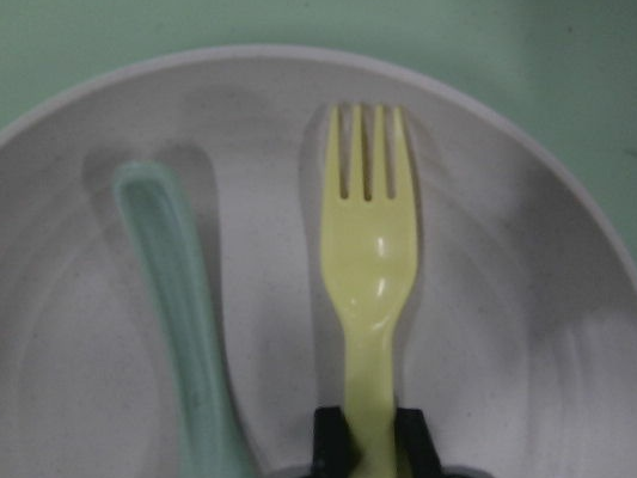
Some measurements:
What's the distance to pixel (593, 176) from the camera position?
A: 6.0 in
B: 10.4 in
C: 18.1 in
A
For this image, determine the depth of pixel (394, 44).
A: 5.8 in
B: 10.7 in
A
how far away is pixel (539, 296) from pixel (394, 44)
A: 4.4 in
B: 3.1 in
B
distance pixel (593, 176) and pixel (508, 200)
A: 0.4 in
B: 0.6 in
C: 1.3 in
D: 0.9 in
C
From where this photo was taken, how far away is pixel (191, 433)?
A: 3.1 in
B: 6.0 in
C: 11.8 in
B
